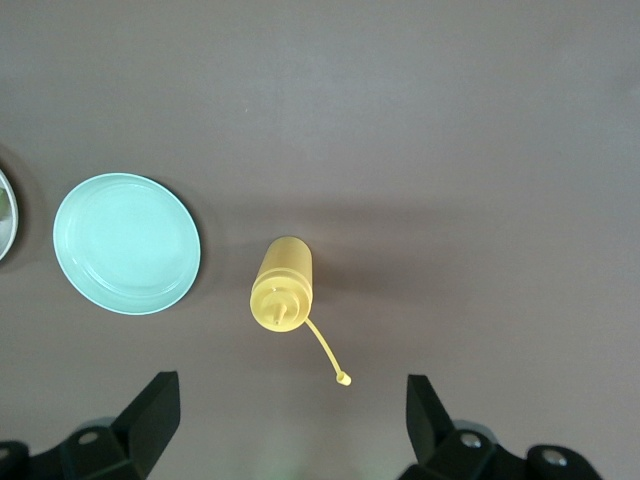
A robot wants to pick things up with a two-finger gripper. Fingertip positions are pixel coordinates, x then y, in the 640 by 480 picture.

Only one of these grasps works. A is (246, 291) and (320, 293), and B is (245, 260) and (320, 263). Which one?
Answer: A

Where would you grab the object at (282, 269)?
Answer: [[244, 285], [319, 304]]

